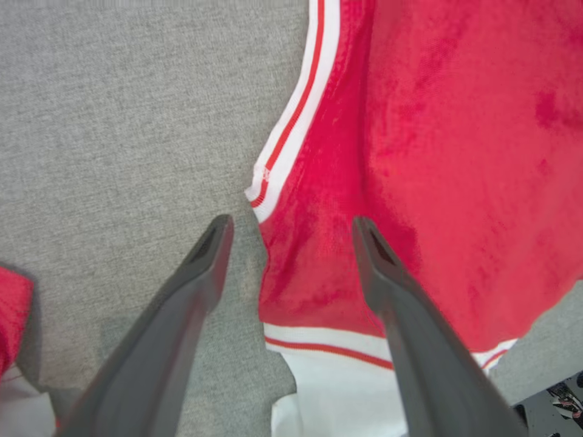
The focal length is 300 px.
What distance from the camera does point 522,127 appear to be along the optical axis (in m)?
0.16

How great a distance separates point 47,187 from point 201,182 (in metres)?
0.07

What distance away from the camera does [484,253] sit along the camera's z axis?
6.16 inches

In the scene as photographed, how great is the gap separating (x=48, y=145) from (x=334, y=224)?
0.14m

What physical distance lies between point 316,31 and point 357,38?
21 millimetres

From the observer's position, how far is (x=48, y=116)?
0.430ft

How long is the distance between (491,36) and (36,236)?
0.803 ft

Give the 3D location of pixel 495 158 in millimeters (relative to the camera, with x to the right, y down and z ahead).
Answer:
(111, -33, 160)

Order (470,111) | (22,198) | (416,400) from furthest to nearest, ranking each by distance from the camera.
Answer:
(470,111) > (22,198) > (416,400)

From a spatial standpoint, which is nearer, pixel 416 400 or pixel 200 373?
pixel 416 400

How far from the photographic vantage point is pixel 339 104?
14.2 cm

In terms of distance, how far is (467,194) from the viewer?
0.16 meters

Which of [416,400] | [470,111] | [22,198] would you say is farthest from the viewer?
[470,111]

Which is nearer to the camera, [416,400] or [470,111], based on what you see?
[416,400]

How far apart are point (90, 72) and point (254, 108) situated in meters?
0.08

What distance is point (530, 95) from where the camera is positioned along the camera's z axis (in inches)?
6.33

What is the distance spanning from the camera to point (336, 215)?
0.15 metres

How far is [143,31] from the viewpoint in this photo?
136 millimetres

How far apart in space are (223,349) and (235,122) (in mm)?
112

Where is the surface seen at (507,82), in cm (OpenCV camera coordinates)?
(11.7, -7.4, 15.7)

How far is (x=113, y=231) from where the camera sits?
137 millimetres

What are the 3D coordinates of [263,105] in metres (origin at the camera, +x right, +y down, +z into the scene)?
(-0.013, -0.056, 0.144)
